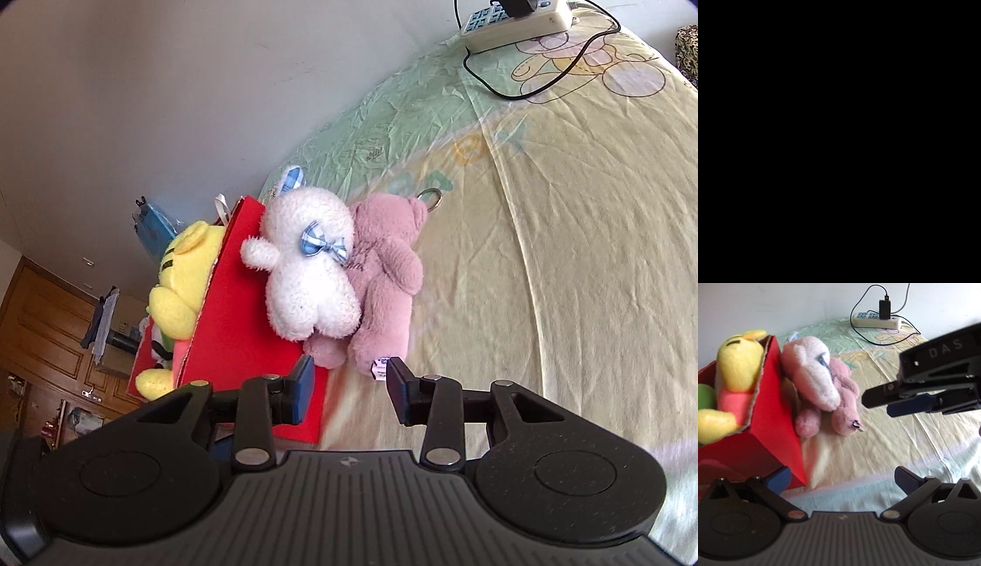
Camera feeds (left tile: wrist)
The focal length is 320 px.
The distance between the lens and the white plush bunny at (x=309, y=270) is 22 cm.
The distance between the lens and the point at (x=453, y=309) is 22 cm.
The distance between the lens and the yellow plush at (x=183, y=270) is 23 cm.
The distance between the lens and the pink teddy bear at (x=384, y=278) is 24 cm.
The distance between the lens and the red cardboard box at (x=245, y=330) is 24 cm.
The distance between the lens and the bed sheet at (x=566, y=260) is 17 cm.
